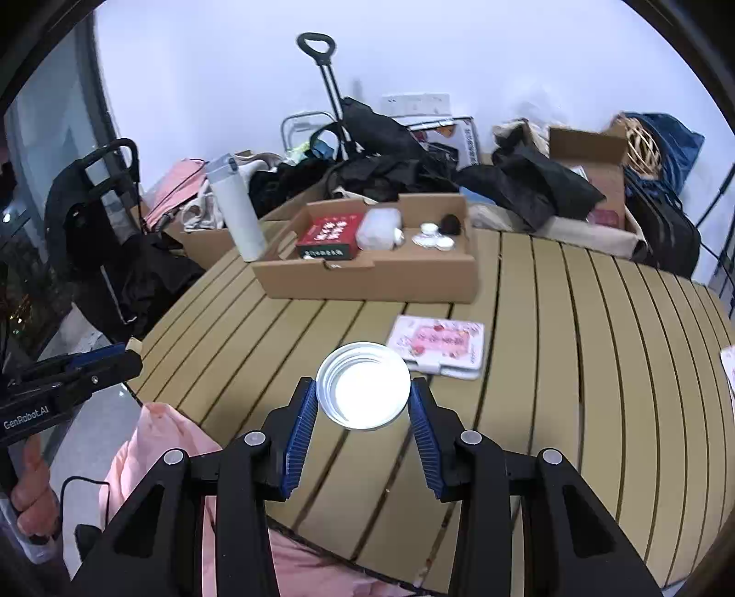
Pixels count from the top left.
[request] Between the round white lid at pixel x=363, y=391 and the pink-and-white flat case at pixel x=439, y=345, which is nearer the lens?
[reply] the round white lid
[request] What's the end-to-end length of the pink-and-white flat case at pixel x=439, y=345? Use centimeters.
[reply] 10.4 cm
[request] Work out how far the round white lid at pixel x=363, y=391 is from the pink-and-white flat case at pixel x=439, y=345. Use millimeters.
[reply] 190 mm
